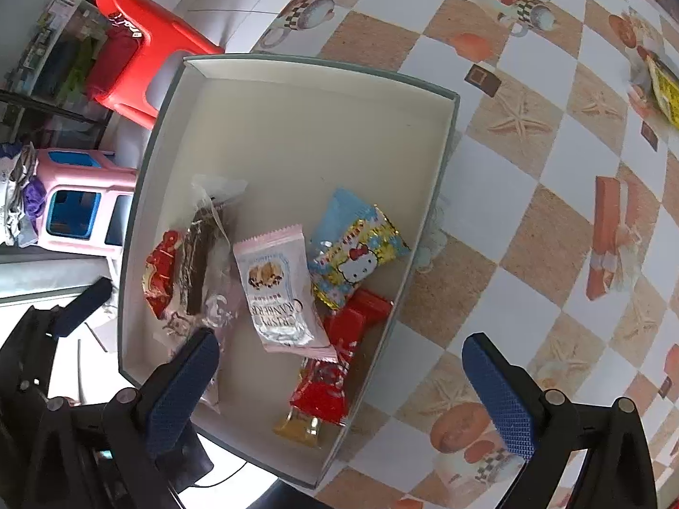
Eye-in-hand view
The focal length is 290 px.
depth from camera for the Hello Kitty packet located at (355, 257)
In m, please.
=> ~0.163 m.
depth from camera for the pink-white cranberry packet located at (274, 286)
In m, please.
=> ~0.159 m.
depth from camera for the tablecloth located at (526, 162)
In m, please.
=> ~0.163 m.
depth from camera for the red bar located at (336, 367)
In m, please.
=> ~0.163 m.
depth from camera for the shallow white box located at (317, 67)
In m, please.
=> ~0.159 m.
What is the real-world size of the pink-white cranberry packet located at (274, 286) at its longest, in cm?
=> ~7.5 cm.
